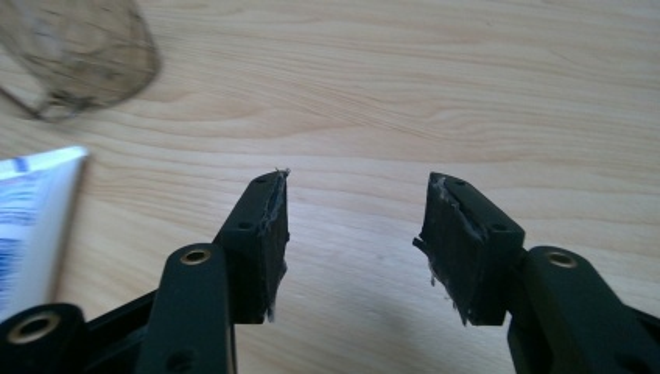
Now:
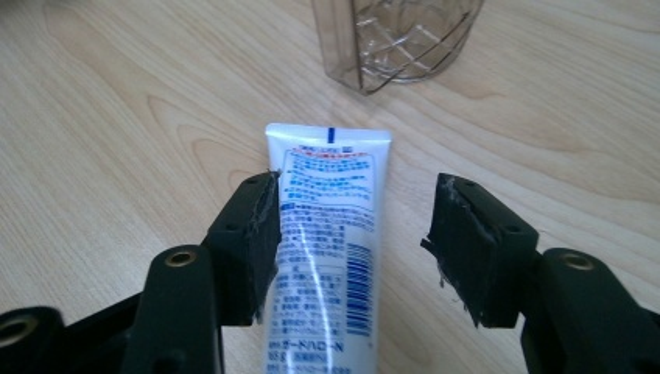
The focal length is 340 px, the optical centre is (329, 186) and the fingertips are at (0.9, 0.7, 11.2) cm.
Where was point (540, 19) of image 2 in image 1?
[226, 32]
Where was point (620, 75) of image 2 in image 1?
[286, 53]
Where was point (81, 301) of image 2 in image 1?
out of view
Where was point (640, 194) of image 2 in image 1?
[301, 127]
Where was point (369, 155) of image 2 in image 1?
[53, 168]
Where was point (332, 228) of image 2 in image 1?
out of view
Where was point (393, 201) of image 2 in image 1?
[88, 201]
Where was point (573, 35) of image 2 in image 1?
[251, 36]
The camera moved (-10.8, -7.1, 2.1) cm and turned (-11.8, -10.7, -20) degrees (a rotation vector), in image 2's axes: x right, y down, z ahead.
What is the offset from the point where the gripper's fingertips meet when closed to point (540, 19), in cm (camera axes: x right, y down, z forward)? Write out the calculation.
Same point in image 1: (226, 32)
Lens distortion: small
Corrected for the turn = (226, 32) rotated by (11.8, 10.7, 20) degrees = (359, -75)
Shift in x = 359 - 540 = -181 px
Pixels from centre = 359 - 329 = 30 px
Depth = (focal length * move right - pixels from centre * move ahead) / shift = (340 * (-10.8) - 30 * 2.1) / (-181) = (-3672 - 63) / (-181) = -3735 / (-181) = 20.6 cm
Right of the camera: about 13.0 cm
Down from the camera: about -10.3 cm
Offset = (right, down, depth) - fingertips = (13.0, -10.3, 20.6) - (0.9, 0.7, 11.2) = (12.1, -11.0, 9.4) cm
Between the fingers? no
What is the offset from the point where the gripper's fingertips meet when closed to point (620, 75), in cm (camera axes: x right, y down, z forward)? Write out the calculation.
Same point in image 1: (286, 53)
Lens distortion: small
Corrected for the turn = (286, 53) rotated by (11.8, 10.7, 20) degrees = (415, -32)
Shift in x = 415 - 620 = -205 px
Pixels from centre = 415 - 329 = 86 px
Depth = (focal length * move right - pixels from centre * move ahead) / shift = (340 * (-10.8) - 86 * 2.1) / (-205) = (-3672 - 180.6) / (-205) = -3852.6 / (-205) = 18.8 cm
Right of the camera: about 16.3 cm
Down from the camera: about -6.2 cm
Offset = (right, down, depth) - fingertips = (16.3, -6.2, 18.8) - (0.9, 0.7, 11.2) = (15.4, -6.9, 7.6) cm
Between the fingers? no
